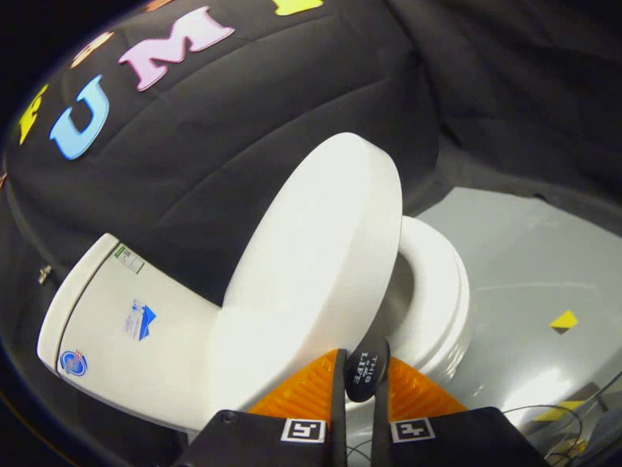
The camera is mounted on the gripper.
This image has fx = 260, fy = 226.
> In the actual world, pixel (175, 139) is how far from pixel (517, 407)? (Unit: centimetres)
109.7
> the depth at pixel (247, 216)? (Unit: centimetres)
79.9
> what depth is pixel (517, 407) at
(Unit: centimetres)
22.8
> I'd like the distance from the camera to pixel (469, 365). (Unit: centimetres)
36.2
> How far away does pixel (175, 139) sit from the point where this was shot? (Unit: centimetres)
64.0
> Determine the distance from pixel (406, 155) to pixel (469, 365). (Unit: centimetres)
72.2
